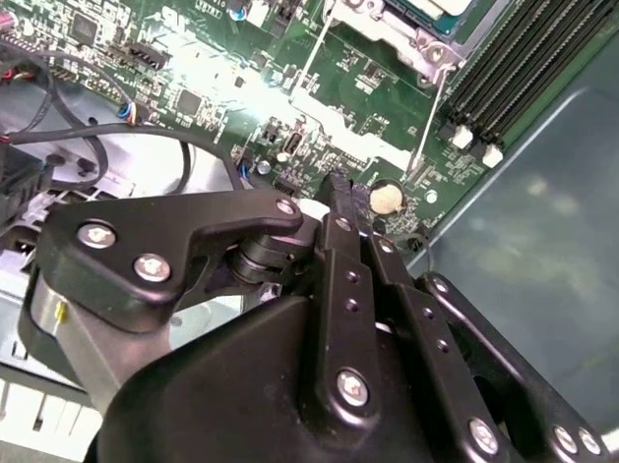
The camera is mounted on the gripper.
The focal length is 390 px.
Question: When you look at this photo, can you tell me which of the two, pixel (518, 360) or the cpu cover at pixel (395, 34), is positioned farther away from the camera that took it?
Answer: The cpu cover at pixel (395, 34).

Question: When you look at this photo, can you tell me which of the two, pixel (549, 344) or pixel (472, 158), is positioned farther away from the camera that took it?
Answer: Pixel (472, 158).

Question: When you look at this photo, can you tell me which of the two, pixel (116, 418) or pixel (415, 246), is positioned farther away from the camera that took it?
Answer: Pixel (415, 246).

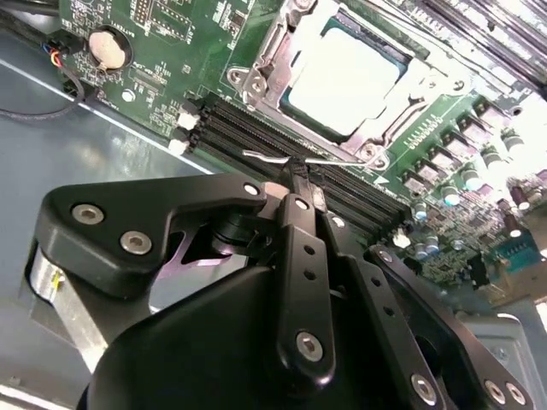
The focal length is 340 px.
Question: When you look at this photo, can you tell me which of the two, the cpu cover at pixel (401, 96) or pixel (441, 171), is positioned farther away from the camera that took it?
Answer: Pixel (441, 171).

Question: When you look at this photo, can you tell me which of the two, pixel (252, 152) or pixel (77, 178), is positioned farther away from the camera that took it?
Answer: Pixel (252, 152).

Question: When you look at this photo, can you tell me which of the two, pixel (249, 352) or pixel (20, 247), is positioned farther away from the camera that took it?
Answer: Pixel (20, 247).

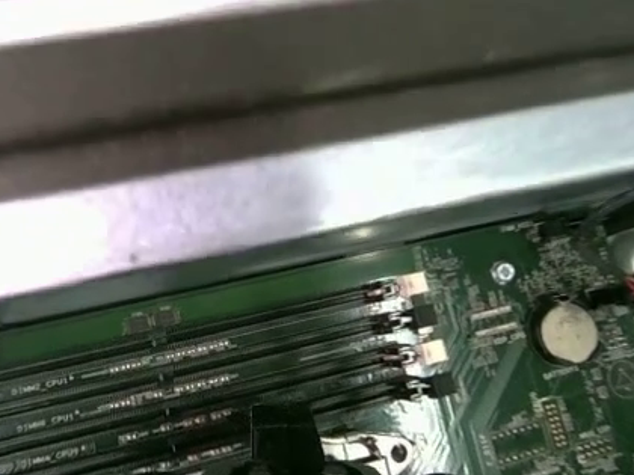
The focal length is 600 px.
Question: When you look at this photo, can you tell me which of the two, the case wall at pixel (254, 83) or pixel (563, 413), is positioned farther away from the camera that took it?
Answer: Pixel (563, 413).

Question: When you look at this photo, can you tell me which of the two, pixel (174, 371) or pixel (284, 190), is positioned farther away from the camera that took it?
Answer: Pixel (174, 371).

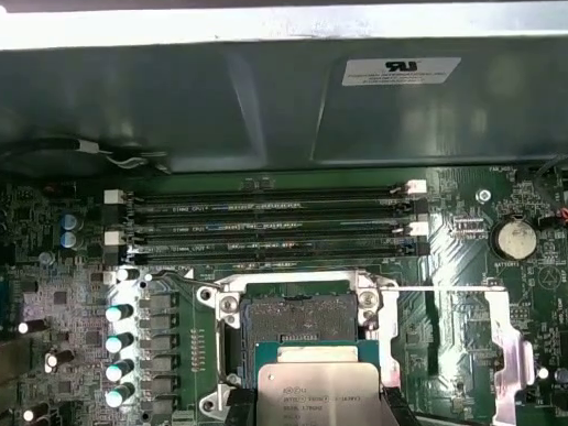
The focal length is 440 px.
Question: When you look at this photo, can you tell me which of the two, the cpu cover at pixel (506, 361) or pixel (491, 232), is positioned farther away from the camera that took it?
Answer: Pixel (491, 232).

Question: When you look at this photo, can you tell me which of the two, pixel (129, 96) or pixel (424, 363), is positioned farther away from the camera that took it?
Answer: Pixel (424, 363).

